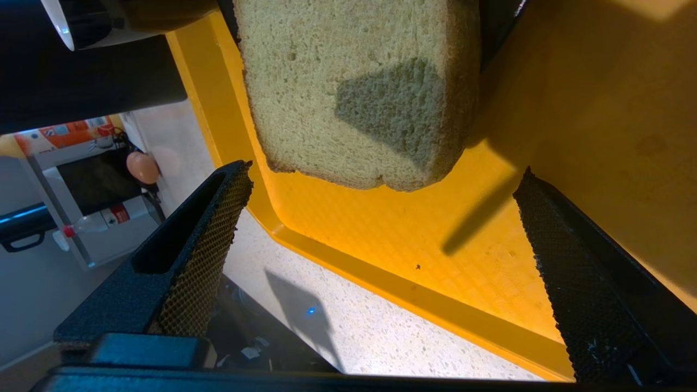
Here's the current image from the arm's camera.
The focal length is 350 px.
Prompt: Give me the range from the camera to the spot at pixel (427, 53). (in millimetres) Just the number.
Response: 105

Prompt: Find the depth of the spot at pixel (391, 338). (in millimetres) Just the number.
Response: 265

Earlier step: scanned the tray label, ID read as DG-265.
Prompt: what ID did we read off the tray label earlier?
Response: The tray label ID was DG-265.

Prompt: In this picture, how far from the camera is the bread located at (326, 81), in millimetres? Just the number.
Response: 144

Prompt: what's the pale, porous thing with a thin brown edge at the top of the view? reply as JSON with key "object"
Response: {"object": "slice of bread"}

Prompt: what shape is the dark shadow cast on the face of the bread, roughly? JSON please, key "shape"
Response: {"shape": "irregular polygon"}

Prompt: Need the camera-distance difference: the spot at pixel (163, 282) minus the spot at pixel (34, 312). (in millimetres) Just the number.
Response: -1488

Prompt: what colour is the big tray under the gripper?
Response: yellow-orange

